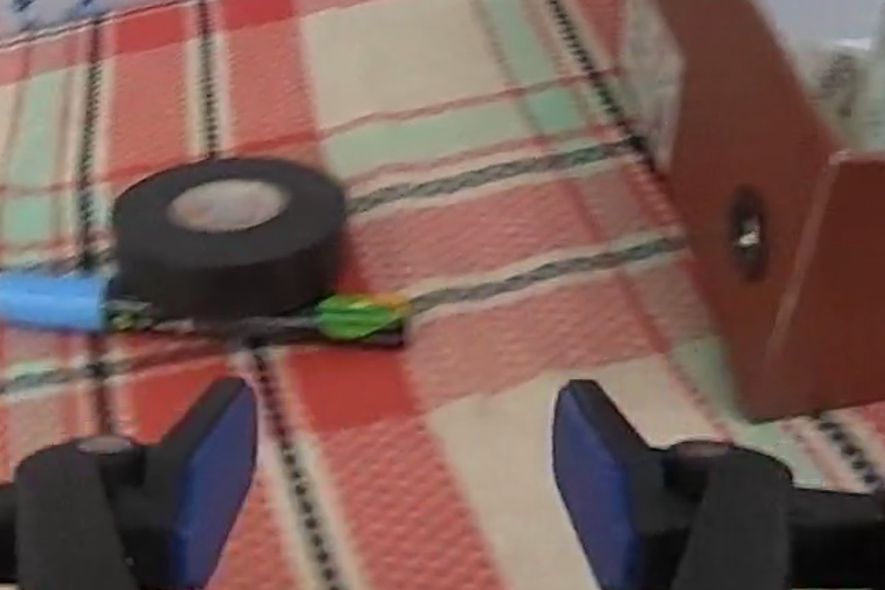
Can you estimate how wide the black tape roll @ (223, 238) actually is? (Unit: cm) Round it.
I'd estimate 7 cm.

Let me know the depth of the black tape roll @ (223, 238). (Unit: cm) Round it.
The camera is 30 cm from the black tape roll @ (223, 238).

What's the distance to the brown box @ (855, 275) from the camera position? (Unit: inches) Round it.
Depth: 9 in.

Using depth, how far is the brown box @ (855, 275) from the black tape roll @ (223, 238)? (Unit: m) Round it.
It's about 0.17 m.

